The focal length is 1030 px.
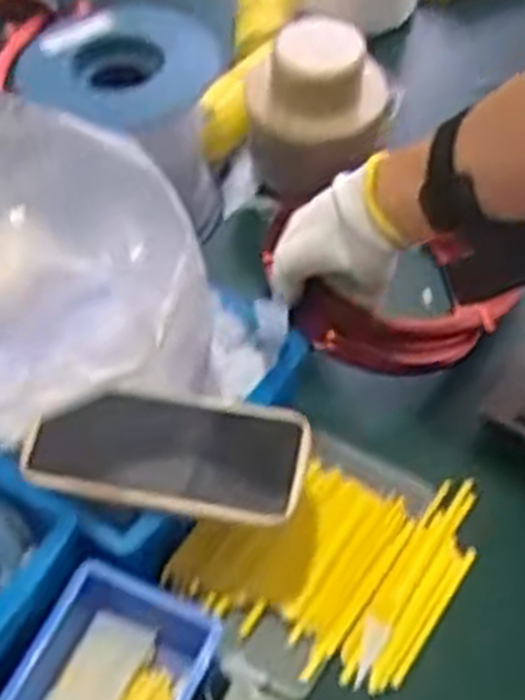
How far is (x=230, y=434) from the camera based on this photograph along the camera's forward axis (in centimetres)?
63.2

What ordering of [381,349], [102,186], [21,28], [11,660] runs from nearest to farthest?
[11,660]
[102,186]
[381,349]
[21,28]

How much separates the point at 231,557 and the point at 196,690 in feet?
0.354

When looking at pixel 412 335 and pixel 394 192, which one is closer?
pixel 394 192

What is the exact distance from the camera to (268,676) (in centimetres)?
61.9

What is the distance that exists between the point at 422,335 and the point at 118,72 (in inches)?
12.89

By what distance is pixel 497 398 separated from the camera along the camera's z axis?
2.504ft

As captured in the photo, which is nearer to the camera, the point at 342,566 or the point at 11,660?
the point at 11,660

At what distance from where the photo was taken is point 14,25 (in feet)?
3.494

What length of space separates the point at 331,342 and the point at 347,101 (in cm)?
21.2

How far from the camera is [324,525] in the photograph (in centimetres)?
68.6

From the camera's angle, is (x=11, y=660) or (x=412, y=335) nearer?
(x=11, y=660)

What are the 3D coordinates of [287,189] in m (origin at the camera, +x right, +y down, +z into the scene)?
(0.021, -0.138, 0.919)

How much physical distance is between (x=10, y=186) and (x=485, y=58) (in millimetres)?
629

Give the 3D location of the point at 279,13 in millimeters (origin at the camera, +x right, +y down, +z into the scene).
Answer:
(15, -331, 1060)

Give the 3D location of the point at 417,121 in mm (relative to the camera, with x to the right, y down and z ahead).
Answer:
(152, -224, 1059)

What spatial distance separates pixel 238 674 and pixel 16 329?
263mm

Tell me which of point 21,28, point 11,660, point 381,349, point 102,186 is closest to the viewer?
point 11,660

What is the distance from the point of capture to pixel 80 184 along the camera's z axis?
25.14 inches

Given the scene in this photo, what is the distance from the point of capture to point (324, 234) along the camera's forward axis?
0.675 meters

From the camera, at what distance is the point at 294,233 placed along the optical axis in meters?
0.685

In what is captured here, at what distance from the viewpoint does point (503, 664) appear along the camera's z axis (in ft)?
2.352

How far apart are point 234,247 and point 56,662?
1.386 ft
